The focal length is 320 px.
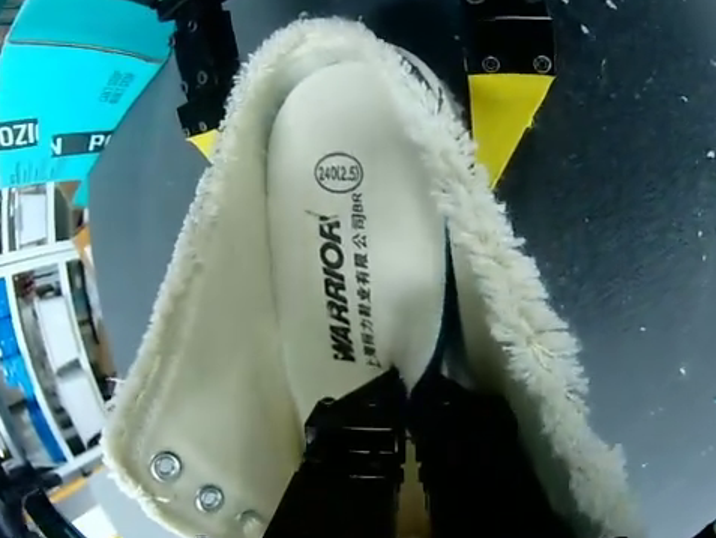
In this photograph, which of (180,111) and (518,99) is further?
(180,111)

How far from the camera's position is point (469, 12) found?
0.048 m

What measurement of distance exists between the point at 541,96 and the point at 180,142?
7.62 inches

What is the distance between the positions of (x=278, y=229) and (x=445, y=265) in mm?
57

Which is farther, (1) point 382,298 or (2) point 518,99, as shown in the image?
(1) point 382,298

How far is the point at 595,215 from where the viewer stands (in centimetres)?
7.9

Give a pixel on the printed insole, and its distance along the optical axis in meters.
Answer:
(356, 250), 0.098 meters

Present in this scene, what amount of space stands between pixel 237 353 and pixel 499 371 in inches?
3.19

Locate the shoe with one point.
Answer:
(520, 323)

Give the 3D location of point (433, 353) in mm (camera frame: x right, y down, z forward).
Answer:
(23, 26, 94)

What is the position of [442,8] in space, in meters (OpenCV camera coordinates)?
(0.027, -0.098, 0.087)

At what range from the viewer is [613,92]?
0.066 m

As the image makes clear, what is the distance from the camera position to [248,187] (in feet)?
0.322

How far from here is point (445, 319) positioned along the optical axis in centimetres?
9.1

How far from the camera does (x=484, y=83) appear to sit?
57mm

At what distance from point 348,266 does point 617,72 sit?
0.114m

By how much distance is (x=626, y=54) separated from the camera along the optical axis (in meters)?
0.059

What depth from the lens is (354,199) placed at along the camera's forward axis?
3.68 inches
